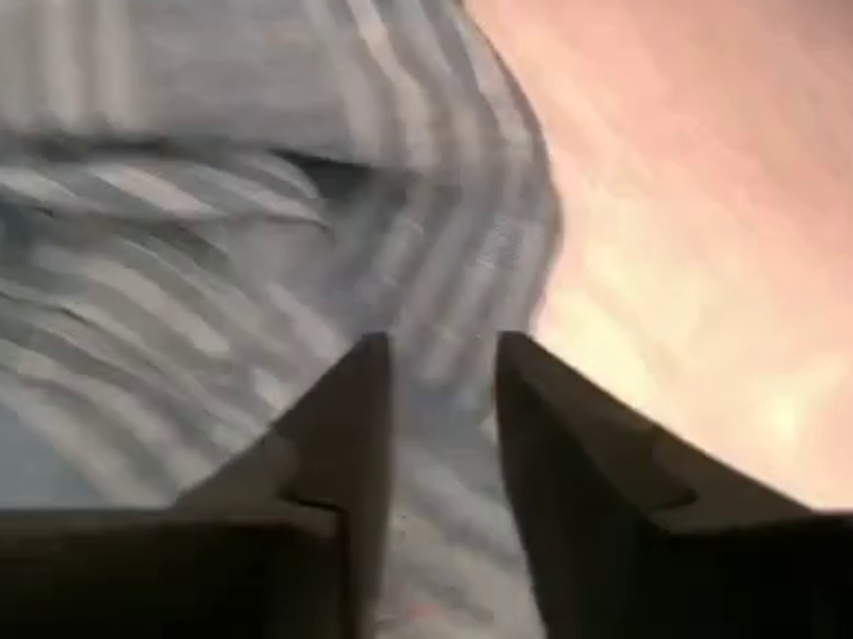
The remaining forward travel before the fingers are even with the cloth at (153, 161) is 6 inches.
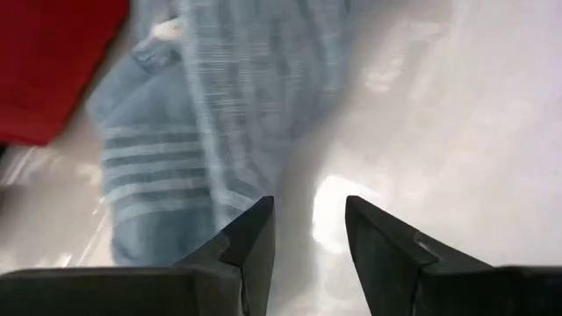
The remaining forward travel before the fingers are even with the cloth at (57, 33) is 9 inches.
